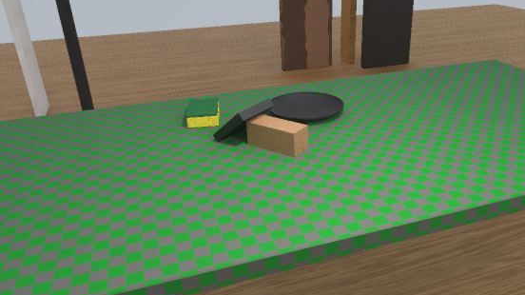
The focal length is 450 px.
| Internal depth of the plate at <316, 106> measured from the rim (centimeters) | 1.6 |
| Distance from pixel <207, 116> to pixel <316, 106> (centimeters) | 23.7 |
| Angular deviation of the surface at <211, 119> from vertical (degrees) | 2 |
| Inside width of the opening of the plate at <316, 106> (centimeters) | 15.7 |
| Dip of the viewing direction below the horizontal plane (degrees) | 25 |
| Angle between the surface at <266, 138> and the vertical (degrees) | 0 |
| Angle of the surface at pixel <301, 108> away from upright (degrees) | 90 |
